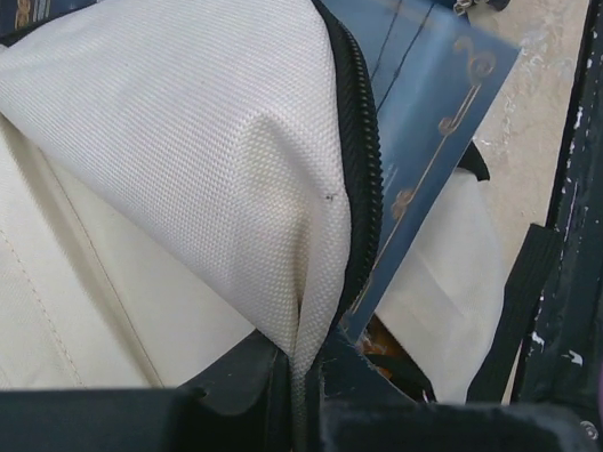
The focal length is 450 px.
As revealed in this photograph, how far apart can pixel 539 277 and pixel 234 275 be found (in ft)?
0.894

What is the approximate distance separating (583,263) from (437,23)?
0.228m

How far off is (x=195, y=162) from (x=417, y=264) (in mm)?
169

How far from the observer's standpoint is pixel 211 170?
0.110 metres

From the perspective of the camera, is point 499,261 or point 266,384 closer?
point 266,384

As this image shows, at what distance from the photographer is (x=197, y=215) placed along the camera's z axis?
0.373 feet

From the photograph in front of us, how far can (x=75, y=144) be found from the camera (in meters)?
0.133

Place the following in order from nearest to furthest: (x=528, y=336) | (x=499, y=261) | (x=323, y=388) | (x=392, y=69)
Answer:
1. (x=323, y=388)
2. (x=392, y=69)
3. (x=499, y=261)
4. (x=528, y=336)

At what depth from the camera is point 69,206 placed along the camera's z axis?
19.1 centimetres

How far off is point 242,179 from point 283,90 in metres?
0.023

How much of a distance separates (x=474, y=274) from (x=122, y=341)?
0.634 ft

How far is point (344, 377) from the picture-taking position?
0.082 meters

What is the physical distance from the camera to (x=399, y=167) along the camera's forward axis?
17.3 cm

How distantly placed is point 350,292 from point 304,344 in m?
0.016

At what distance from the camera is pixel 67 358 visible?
0.599 feet

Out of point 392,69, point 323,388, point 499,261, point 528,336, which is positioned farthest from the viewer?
point 528,336

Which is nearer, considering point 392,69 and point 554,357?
point 392,69

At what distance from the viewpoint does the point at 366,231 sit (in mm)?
105

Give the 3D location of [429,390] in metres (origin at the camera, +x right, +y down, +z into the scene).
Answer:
(0.067, 0.086, 0.226)

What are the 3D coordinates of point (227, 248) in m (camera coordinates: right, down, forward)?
(-0.018, 0.006, 0.110)

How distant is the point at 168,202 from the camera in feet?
0.386

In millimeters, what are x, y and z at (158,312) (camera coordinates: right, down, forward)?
(-61, 37, 193)

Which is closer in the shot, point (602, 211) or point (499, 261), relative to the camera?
point (499, 261)
